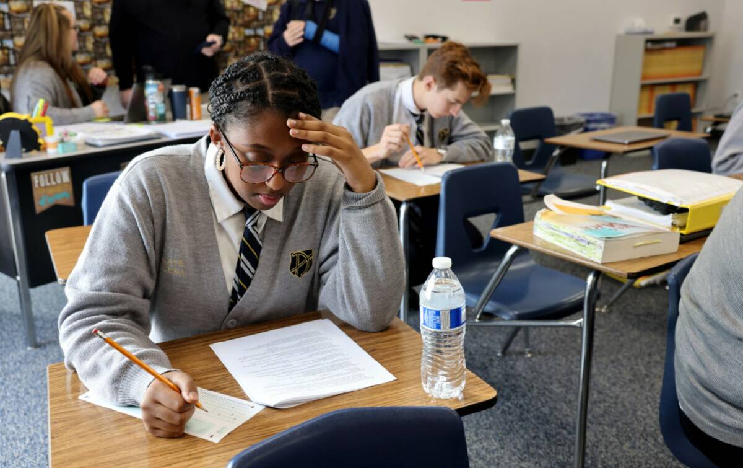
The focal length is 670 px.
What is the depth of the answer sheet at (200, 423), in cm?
106.7
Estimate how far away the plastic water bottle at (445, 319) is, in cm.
120.0
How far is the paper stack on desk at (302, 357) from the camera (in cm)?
122.4
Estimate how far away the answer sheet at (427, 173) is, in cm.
281.2
